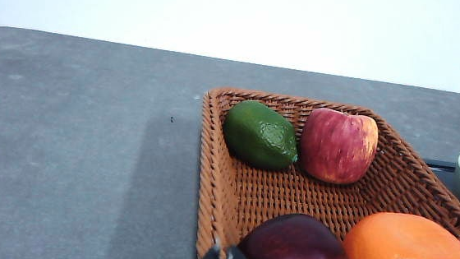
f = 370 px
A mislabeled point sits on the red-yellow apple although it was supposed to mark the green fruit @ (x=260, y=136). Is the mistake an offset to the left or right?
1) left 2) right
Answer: 2
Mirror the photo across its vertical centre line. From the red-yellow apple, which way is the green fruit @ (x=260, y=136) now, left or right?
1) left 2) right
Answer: 2
